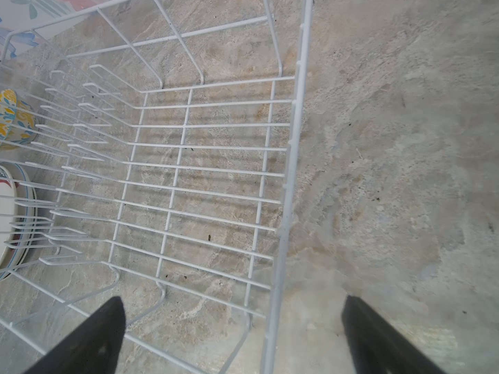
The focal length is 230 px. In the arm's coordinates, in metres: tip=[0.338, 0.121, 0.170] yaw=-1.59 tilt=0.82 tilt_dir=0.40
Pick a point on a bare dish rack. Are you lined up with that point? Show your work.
Bare dish rack: pixel (112, 143)
Where the gripper would land if lowered straight down: (293, 271)
Gap right in the image ~ -0.280 m
Gap up in the image ~ 0.176 m
Image right, in the arm's axes = (cos(yaw), sin(yaw)) = (cos(-1.59), sin(-1.59)) = (-0.019, -1.000)
Image up, in the arm's axes = (-sin(yaw), cos(yaw)) = (1.000, -0.019)
Move = gap right * image right + gap up * image up = -0.280 * (-0.019, -1.000) + 0.176 * (1.000, -0.019) = (0.181, 0.277) m
New position = tip + move = (0.338, 0.121) + (0.181, 0.277) = (0.519, 0.398) m
Distance to move = sqrt(0.181**2 + 0.277**2) = 0.331 m
Lined up (within 0.02 m)? 0.331 >= 0.02, so no
